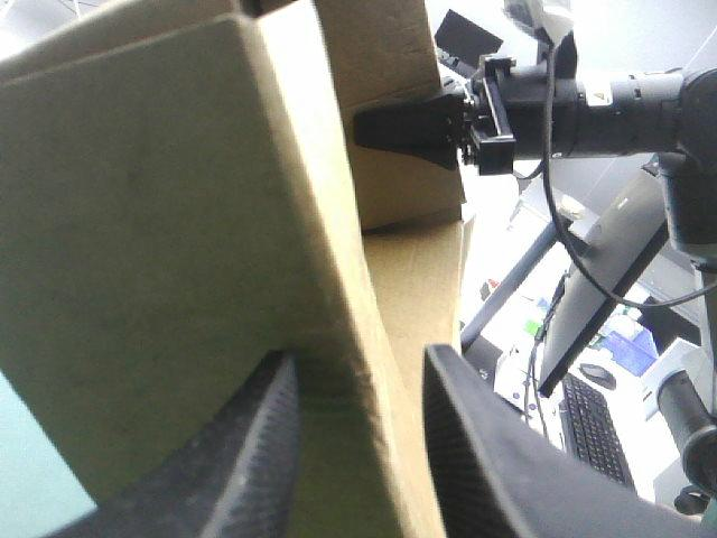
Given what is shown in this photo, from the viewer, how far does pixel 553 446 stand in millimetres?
78

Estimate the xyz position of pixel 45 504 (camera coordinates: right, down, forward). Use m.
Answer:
(-0.247, 0.211, 0.447)

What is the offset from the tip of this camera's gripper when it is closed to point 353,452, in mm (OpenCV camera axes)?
(-2, 16, 4)

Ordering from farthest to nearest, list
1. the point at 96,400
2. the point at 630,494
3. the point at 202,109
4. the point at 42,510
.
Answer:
the point at 42,510
the point at 96,400
the point at 202,109
the point at 630,494

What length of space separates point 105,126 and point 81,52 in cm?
1.2

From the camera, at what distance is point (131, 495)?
69 millimetres

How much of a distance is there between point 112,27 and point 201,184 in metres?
0.029

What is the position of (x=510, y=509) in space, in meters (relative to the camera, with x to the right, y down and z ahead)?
(0.017, 0.030, 0.062)

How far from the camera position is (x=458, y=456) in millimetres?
88

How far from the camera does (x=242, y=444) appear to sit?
0.080 metres

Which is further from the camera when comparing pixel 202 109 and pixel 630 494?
pixel 202 109

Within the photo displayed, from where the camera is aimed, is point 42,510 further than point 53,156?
Yes

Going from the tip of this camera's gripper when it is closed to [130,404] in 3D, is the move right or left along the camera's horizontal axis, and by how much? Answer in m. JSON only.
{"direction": "left", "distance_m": 0.053}

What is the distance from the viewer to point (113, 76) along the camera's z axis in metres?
0.093

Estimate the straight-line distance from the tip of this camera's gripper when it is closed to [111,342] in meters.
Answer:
0.055

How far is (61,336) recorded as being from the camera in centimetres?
12.3

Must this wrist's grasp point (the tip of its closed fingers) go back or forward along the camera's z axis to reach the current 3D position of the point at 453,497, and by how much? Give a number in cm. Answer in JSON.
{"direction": "back", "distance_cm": 2.6}

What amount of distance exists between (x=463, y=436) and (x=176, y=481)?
0.136 ft

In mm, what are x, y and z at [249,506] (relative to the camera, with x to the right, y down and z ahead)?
(-14, 35, 74)

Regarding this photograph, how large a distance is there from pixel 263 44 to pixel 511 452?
0.072 meters

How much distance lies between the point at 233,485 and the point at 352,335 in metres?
0.047

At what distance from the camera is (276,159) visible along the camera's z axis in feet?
0.316

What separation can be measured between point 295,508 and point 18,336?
0.075 metres

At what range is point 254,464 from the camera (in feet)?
0.260

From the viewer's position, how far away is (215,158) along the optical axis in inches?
3.85

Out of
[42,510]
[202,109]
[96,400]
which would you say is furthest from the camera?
[42,510]

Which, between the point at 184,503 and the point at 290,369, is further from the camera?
the point at 290,369
